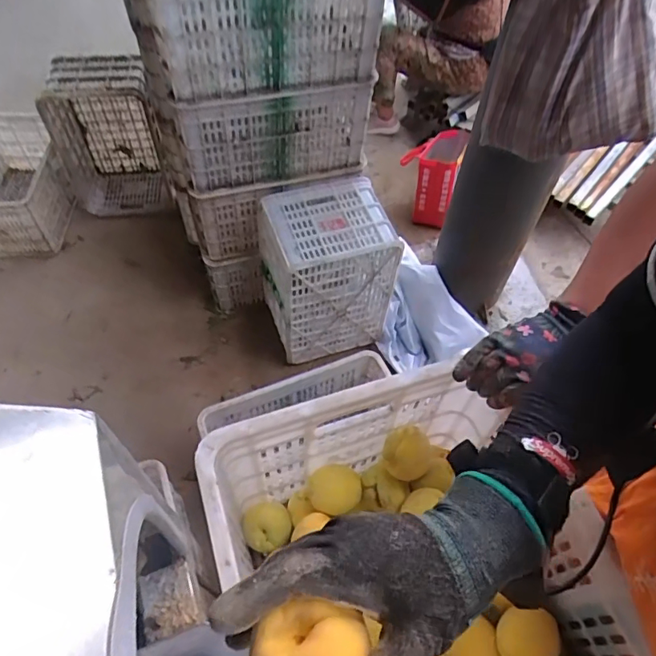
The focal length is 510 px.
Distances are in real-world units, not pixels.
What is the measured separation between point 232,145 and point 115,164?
46.76 inches

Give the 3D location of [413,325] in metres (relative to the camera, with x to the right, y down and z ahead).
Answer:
(0.312, -0.010, 1.842)

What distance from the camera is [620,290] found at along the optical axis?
383 millimetres

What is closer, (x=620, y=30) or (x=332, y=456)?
(x=332, y=456)

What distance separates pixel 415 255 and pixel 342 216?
652mm

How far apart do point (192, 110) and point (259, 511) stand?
0.987m

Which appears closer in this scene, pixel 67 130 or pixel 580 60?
pixel 580 60

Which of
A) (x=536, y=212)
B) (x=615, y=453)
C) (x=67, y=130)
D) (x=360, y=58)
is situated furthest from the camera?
(x=67, y=130)

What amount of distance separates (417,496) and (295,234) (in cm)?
95.8

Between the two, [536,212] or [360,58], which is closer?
[360,58]

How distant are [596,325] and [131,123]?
2.277 m

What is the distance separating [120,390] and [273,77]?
3.605 ft

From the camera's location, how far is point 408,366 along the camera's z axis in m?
1.811

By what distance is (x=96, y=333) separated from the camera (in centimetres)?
179.5

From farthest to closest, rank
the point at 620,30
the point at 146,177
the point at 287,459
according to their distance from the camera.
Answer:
the point at 146,177
the point at 620,30
the point at 287,459

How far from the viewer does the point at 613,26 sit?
0.902 m

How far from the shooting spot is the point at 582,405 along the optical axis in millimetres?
459

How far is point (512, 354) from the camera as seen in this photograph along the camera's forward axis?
21.47 inches

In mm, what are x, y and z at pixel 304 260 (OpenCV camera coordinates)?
(-65, -186, 1386)

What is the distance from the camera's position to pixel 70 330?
5.856 ft

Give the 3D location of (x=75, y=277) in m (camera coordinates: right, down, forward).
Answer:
(-0.978, -0.194, 1.957)

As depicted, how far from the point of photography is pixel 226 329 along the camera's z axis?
186.0cm

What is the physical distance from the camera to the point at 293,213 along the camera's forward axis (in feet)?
4.853
